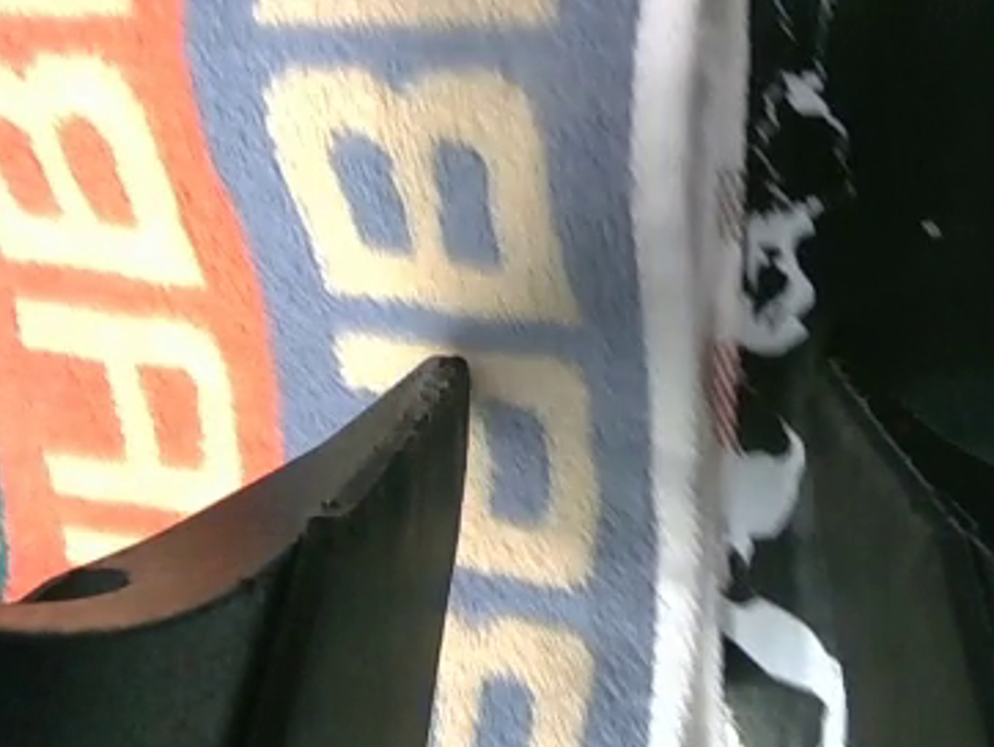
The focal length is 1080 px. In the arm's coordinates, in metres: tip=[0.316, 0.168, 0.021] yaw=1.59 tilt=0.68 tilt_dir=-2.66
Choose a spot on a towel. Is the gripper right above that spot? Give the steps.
Towel: at (133, 188)
Where the gripper would land: (635, 388)
Error right in the picture ≈ -0.070 m
Error up in the picture ≈ 0.026 m
Picture right, in the arm's axes = (cos(yaw), sin(yaw)) = (cos(1.59), sin(1.59)) = (-0.019, 1.000)
Picture up, in the arm's axes = (-sin(yaw), cos(yaw)) = (-1.000, -0.019)
Move = error right · picture right + error up · picture up = -0.070 · (-0.019, 1.000) + 0.026 · (-1.000, -0.019) = (-0.025, -0.070) m
Goal = tip + move = (0.316, 0.168) + (-0.025, -0.070) = (0.291, 0.098) m
Length of the move = √((-0.025)² + (-0.070)²) = 0.074 m
Lined up (within 0.02 m)? 0.074 ≥ 0.02, so no
